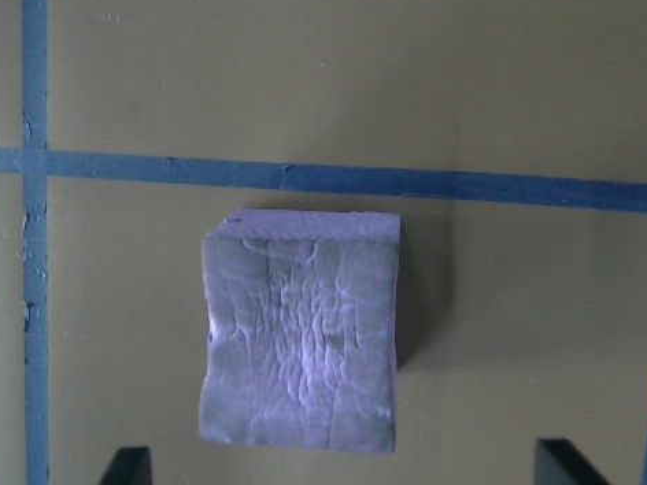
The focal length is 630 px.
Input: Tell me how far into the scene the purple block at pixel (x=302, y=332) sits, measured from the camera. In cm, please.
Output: 17.0 cm.
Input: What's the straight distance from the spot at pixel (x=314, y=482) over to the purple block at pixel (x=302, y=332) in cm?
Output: 10.3 cm.
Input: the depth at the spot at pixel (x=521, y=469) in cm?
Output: 23.8 cm.
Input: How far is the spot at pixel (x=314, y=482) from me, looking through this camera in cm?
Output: 24.7 cm.
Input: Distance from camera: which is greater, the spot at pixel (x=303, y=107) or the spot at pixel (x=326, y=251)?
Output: The spot at pixel (x=303, y=107).
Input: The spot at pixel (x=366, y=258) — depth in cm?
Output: 16.6 cm.
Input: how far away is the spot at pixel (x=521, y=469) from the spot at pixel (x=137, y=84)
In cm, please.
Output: 19.8 cm.
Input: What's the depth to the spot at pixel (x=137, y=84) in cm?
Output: 22.3 cm.
